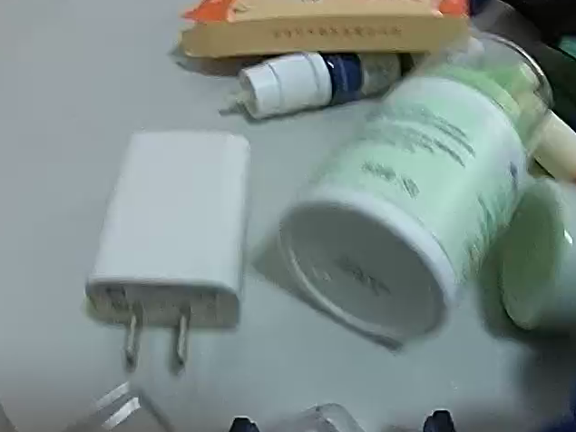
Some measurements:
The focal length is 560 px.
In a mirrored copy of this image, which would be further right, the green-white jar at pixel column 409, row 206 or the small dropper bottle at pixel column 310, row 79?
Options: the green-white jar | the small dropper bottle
the small dropper bottle
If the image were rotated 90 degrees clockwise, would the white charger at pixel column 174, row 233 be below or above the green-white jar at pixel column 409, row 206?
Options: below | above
above
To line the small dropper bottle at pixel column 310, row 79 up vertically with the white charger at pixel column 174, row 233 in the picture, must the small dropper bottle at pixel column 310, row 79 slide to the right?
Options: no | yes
no
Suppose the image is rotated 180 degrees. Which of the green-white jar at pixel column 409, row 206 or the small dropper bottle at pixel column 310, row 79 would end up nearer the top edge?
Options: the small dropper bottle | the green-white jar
the green-white jar
